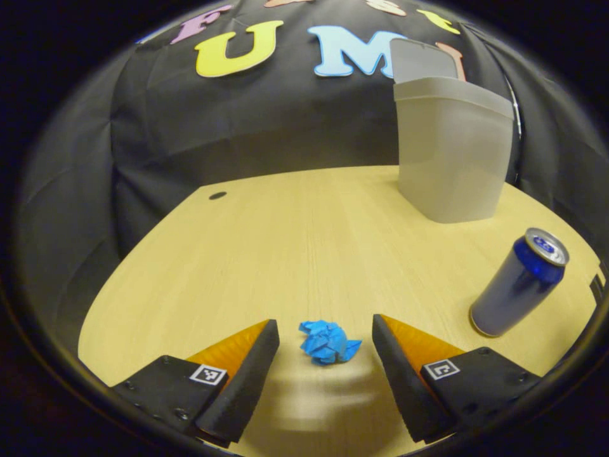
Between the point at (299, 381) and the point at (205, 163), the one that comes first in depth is the point at (299, 381).
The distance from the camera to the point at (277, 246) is 0.301 m.
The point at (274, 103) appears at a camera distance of 0.548 m.
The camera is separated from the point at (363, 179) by 0.538 m.
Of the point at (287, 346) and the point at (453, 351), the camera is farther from the point at (287, 346).
